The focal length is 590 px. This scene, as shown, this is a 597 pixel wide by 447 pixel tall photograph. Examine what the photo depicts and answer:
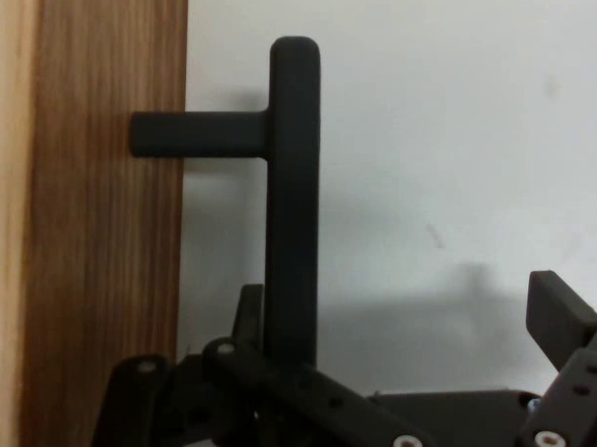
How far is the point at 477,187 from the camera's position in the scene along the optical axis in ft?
0.686

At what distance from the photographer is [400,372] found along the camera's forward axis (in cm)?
20.5

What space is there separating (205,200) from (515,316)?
0.115 metres

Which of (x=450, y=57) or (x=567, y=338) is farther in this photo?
(x=450, y=57)

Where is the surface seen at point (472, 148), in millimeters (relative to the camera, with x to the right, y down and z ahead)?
(61, -27, 211)

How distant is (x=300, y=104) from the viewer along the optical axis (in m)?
0.157

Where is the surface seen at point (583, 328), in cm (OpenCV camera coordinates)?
(6.9, 2.5, 14.5)

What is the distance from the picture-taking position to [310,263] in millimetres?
152

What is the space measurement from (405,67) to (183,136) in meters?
0.091

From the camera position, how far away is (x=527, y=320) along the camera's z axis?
0.184 m

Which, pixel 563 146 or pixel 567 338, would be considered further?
pixel 563 146

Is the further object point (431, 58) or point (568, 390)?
point (431, 58)

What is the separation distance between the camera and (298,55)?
0.159m

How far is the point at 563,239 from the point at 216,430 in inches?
5.43

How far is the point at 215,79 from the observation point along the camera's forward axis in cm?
21.8

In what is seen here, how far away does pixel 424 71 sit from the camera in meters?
0.216

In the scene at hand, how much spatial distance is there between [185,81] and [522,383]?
15.9 centimetres

